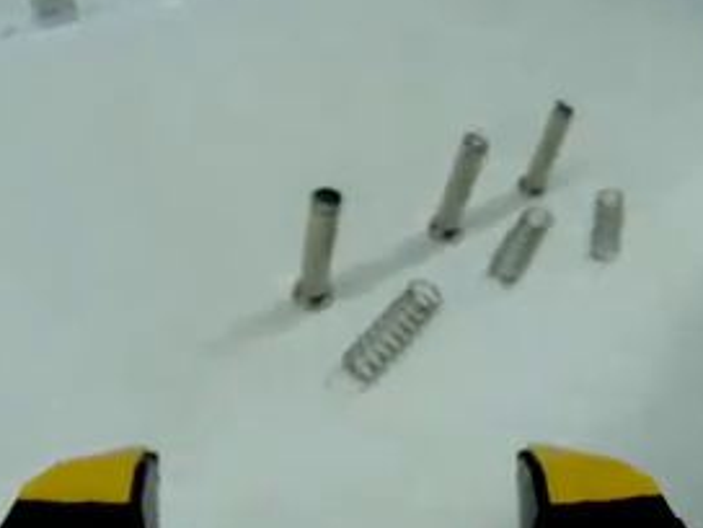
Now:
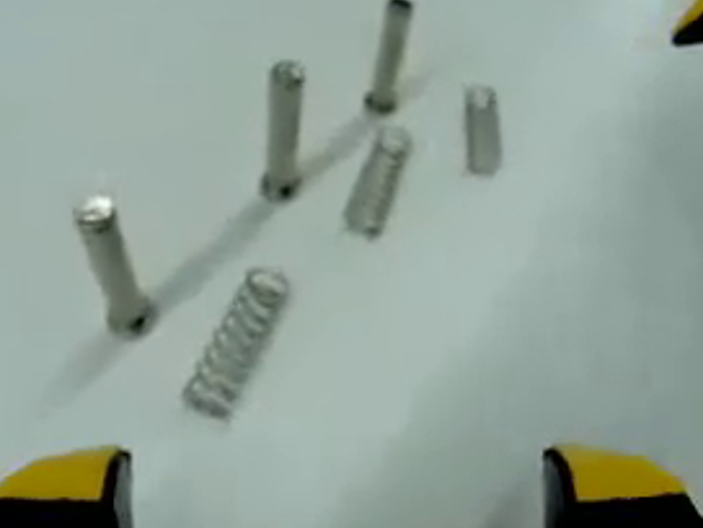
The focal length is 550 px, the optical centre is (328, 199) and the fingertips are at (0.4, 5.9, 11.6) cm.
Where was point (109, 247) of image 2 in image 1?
[327, 228]
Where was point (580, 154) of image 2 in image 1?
[683, 261]
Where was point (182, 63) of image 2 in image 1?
[379, 115]
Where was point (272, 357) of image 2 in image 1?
[414, 350]
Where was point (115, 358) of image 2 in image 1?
[291, 323]
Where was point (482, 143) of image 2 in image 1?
[605, 236]
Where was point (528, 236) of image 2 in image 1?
[626, 314]
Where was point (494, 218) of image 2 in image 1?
[605, 298]
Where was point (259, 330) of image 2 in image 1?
[411, 328]
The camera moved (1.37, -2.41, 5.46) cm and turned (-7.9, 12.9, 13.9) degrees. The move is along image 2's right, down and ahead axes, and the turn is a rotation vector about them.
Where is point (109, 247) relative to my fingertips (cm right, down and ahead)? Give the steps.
Match in image 1: (327, 228)
Lens distortion: too large to triangulate
Depth ≈ 13.8 cm
Right of the camera ≈ -5.8 cm
Down from the camera ≈ 1.3 cm
From the fingertips = (right, down, depth) − fingertips = (-5.8, 1.3, 13.8) − (0.4, 5.9, 11.6) = (-6.2, -4.6, 2.2) cm
Between the fingers? no
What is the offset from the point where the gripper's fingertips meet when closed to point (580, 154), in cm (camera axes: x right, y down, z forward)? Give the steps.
Match in image 1: (683, 261)
Lens distortion: too large to triangulate
Depth ≈ 26.0 cm
Right of the camera ≈ 12.9 cm
Down from the camera ≈ -2.3 cm
From the fingertips = (right, down, depth) − fingertips = (12.9, -2.3, 26.0) − (0.4, 5.9, 11.6) = (12.5, -8.2, 14.4) cm
Between the fingers? no
